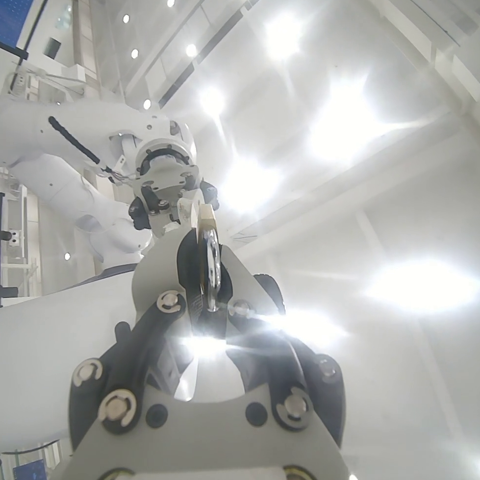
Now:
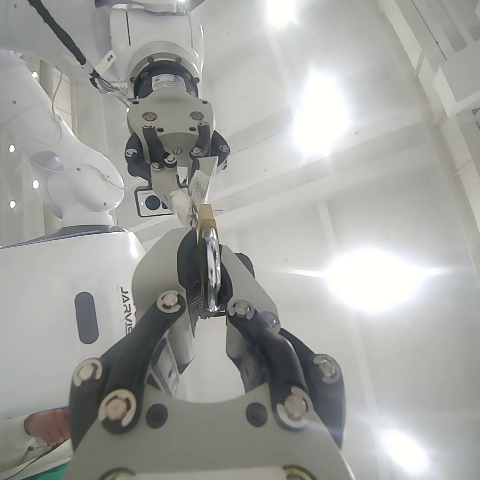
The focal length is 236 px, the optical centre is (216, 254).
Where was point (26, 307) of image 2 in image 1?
[76, 338]
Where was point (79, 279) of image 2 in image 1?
[117, 310]
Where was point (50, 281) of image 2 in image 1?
[94, 315]
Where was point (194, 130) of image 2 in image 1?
[183, 182]
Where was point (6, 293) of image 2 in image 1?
[61, 328]
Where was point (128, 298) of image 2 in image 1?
hidden
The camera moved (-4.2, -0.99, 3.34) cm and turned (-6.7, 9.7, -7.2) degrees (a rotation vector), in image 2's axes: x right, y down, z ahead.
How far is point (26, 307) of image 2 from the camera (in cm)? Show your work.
In image 1: (76, 338)
Lens distortion: too large to triangulate
Depth by eye ~ 29.9 cm
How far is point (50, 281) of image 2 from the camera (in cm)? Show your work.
In image 1: (94, 315)
Lens distortion: too large to triangulate
Depth by eye ~ 31.8 cm
